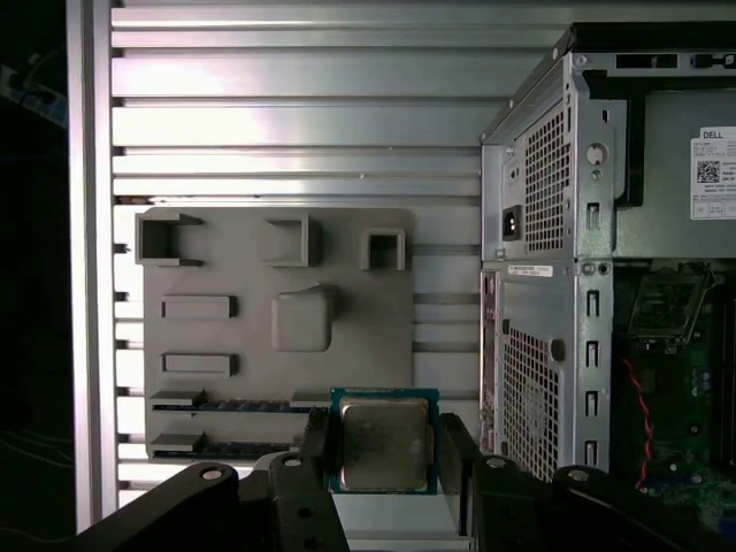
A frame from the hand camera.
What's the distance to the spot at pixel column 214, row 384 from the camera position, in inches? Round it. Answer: I'd say 15 inches.
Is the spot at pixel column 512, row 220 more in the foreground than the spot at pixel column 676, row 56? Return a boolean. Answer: false
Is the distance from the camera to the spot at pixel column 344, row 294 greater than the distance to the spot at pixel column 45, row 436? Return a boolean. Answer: false
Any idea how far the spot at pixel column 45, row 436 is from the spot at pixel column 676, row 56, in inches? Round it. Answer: Around 60 inches.
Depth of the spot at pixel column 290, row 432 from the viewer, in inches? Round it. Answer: 15 inches, roughly.
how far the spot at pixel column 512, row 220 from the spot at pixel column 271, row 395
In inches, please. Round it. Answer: It's about 9 inches.
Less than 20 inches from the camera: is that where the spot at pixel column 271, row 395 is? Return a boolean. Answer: true
